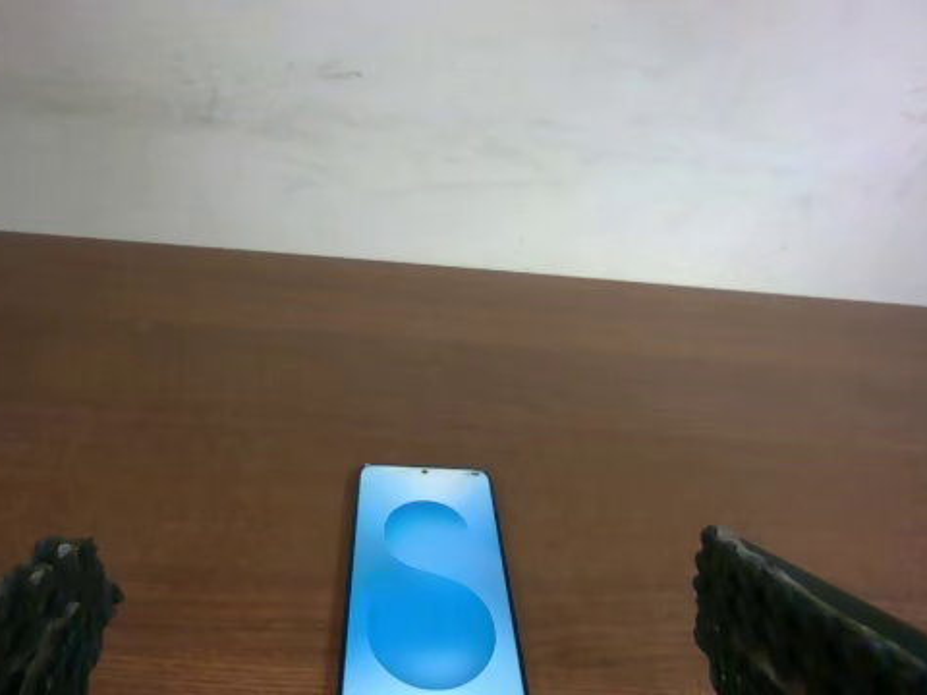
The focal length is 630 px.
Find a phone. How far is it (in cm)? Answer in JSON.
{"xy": [433, 643], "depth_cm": 26.1}
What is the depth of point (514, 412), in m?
0.418
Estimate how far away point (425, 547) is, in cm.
30.5
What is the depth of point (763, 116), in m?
0.557
